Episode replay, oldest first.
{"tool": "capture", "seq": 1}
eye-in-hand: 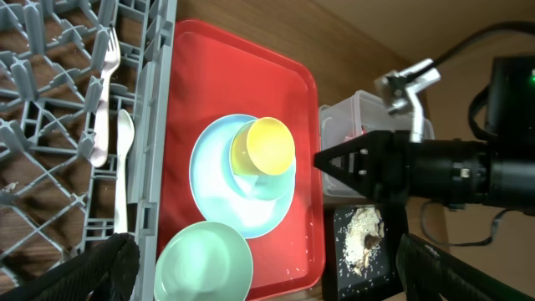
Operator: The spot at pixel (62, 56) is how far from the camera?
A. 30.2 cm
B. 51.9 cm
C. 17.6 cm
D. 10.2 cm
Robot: A
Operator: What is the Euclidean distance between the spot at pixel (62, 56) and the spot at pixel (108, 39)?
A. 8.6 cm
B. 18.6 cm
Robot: A
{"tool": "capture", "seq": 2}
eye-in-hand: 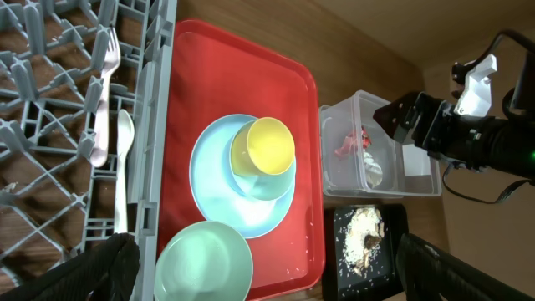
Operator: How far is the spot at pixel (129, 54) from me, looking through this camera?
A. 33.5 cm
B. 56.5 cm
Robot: A
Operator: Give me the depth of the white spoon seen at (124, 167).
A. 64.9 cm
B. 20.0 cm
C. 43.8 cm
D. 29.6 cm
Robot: D
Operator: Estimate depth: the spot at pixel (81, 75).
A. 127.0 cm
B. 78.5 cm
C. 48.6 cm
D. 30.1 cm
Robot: D
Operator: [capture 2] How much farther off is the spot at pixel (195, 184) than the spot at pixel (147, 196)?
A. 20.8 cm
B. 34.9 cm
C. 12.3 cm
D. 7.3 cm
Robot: C
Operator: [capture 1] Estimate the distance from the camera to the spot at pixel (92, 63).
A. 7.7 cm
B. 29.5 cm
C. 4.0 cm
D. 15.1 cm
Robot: B
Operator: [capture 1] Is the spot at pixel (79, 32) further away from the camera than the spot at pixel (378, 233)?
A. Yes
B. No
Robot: B
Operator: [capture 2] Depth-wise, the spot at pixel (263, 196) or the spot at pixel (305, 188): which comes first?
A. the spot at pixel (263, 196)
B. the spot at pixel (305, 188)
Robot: A
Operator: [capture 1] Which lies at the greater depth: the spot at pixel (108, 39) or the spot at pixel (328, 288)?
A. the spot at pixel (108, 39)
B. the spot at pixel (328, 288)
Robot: B
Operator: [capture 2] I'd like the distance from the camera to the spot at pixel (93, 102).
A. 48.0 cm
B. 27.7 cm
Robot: B
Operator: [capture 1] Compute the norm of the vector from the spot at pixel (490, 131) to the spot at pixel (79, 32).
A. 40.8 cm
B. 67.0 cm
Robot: A
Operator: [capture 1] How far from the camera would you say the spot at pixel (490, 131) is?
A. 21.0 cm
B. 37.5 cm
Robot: A
